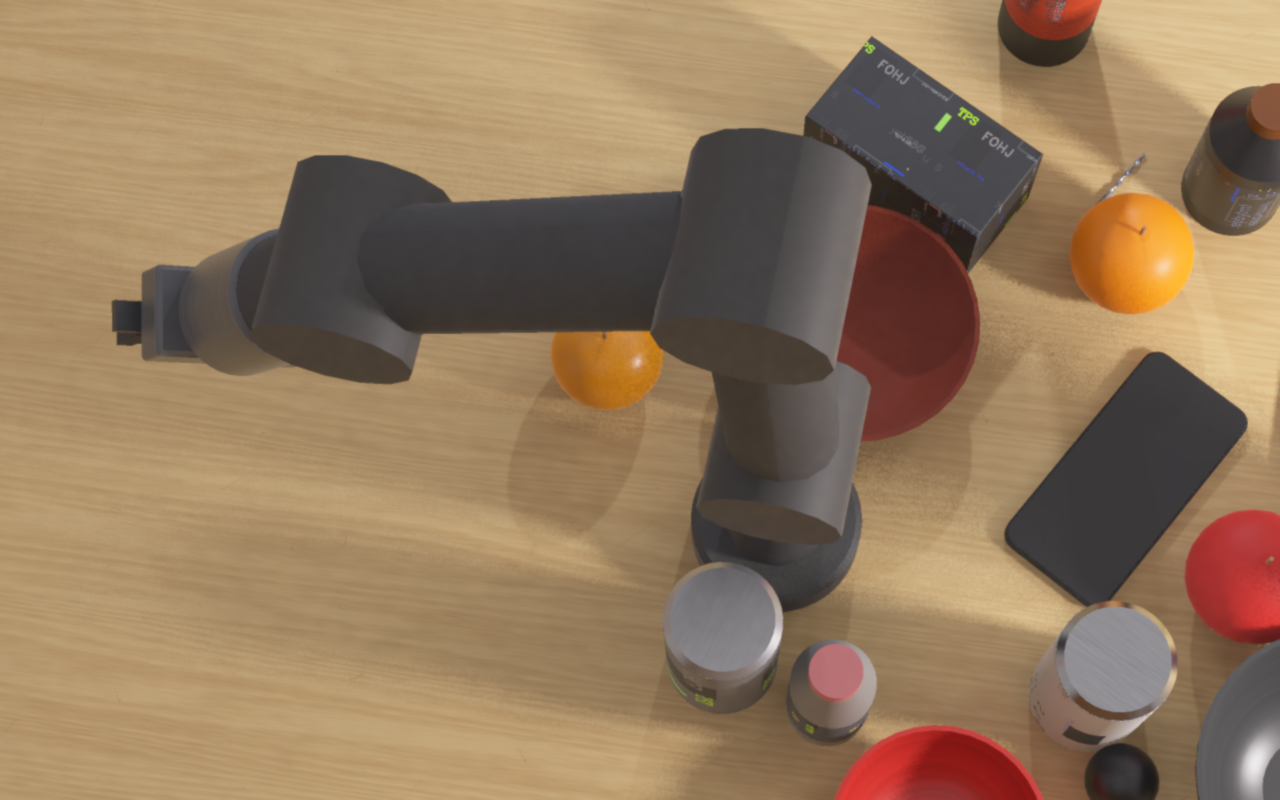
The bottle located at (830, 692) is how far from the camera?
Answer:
About 1.30 meters.
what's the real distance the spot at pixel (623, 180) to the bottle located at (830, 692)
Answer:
About 0.38 meters.
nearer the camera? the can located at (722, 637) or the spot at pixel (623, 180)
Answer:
The can located at (722, 637).
